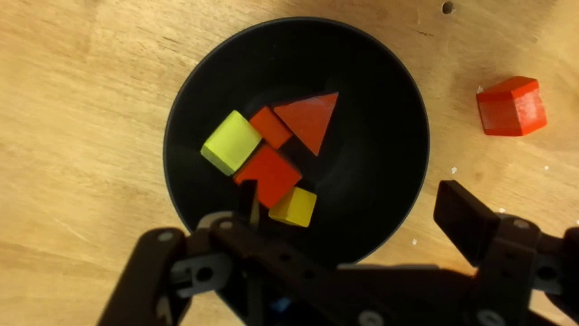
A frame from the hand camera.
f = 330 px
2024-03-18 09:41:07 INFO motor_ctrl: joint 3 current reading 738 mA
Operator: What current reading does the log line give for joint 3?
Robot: The log line gives a current of 738 mA for joint 3.
Operator: I need the actual distance from the deeper yellow block at pixel (295, 208) to the triangular-faced red block at pixel (309, 120), not the on-screen one. (in mm) A rough figure will do.
Robot: 68 mm
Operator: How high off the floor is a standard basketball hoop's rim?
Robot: 10 feet (about 3.05 metres)
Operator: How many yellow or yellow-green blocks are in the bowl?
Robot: Two blocks
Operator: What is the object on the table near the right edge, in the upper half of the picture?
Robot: It is a red block.
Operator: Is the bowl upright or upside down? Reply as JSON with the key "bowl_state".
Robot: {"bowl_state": "upright"}
Operator: Say the depth of the deeper yellow block at pixel (295, 208). (in mm) A rough figure will do.
Robot: 251 mm
